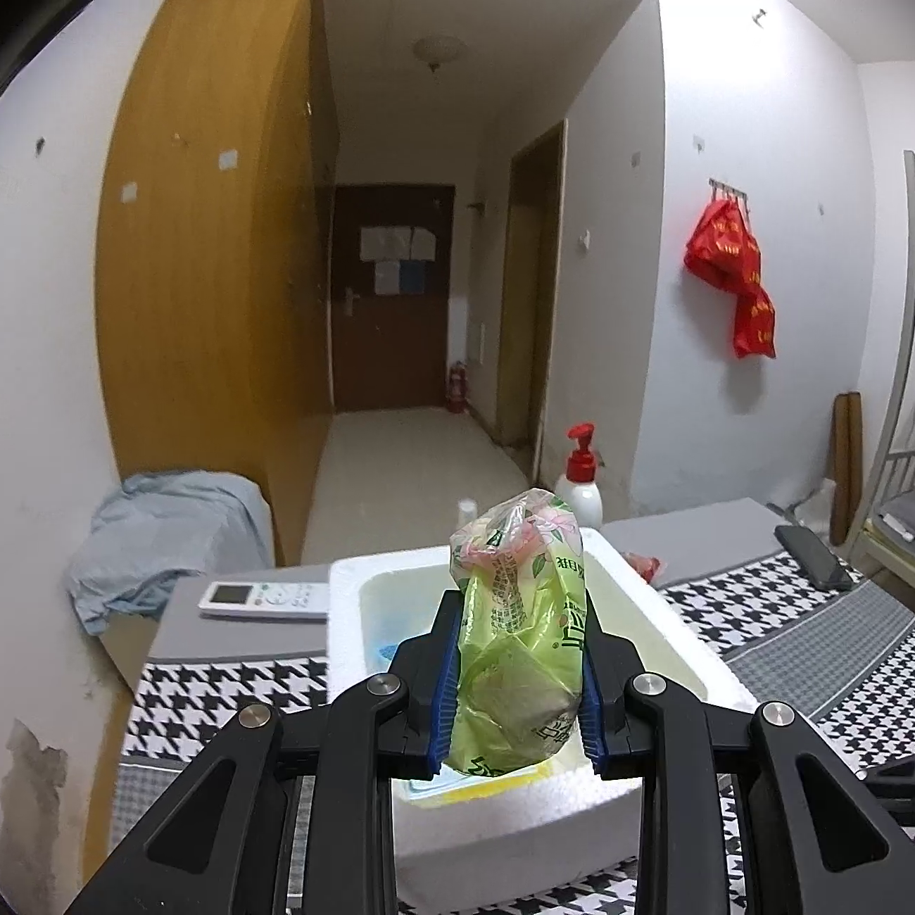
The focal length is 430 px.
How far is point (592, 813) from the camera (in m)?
0.118
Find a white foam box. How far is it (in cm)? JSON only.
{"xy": [512, 837], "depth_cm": 10.9}
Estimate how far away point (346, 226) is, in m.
2.944
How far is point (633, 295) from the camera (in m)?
1.403
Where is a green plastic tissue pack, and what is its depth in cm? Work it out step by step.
Location: (516, 566)
Edges: (460, 631), (584, 633)
Apparent size = sqrt((584 - 460)^2 + (633 - 631)^2) = 124 px
True size ≈ 2.9 cm
Depth = focal length * true size / apparent size = 430 * 2.9 / 124 = 10.1 cm
